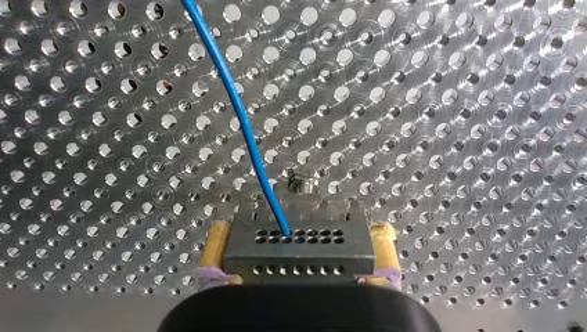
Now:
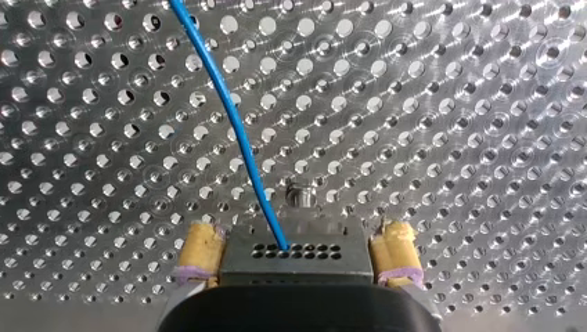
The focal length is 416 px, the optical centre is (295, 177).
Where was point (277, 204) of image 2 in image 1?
[279, 194]
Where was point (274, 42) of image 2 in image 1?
[277, 31]
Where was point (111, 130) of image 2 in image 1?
[114, 119]
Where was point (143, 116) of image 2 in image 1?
[145, 106]
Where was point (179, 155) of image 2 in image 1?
[181, 145]
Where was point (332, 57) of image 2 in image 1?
[335, 46]
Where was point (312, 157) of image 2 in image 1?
[314, 147]
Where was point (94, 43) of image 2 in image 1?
[97, 32]
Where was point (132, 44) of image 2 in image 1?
[135, 33]
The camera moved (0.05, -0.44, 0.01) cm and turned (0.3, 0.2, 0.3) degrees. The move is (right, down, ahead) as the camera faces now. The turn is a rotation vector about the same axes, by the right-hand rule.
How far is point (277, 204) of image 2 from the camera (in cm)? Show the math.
Match in image 1: (279, 194)
Lens distortion: small
Without the rotation = (279, 194) rotated by (-0.3, -0.2, -0.3) degrees = (278, 196)
Disparity in y = 196 − 204 = -8 px, too small to triangulate
Estimated depth ≈ 26.4 cm
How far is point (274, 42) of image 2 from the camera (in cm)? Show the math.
Match in image 1: (277, 31)
Lens distortion: small
Without the rotation = (277, 31) rotated by (-0.3, -0.2, -0.3) degrees = (275, 34)
Disparity in y = 34 − 42 = -8 px, too small to triangulate
Estimated depth ≈ 21.8 cm
